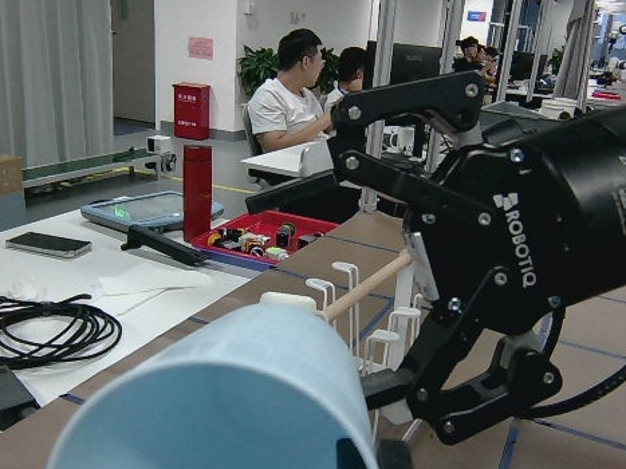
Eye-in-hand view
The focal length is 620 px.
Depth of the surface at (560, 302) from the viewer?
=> It's 9.6 in away.
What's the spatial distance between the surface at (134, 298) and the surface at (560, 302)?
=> Close to 39.0 in.
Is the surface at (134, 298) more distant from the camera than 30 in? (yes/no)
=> yes
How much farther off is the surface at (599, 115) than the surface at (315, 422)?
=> 2.0 in farther.
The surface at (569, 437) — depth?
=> About 27.6 in from the camera.
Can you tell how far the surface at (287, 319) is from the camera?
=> 7.8 in or so.
